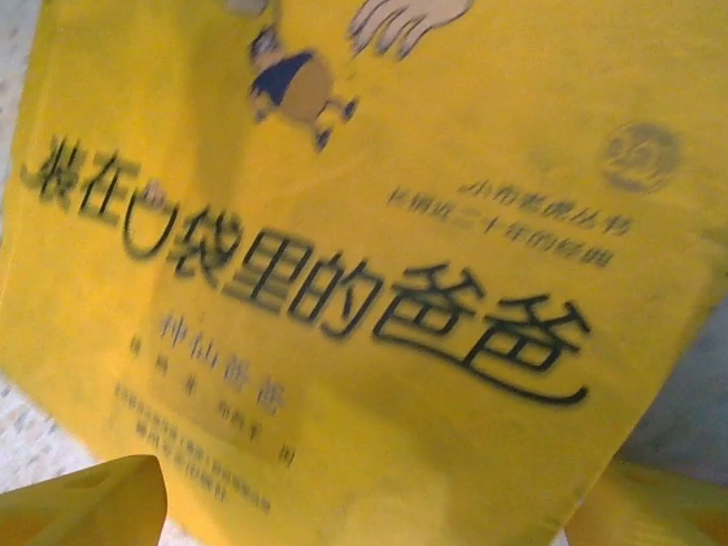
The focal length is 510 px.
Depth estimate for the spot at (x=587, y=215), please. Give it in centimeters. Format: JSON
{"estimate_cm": 7.4}

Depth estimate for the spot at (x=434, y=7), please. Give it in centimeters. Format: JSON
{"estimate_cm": 8.1}

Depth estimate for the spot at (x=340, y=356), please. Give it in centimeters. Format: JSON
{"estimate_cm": 8.8}

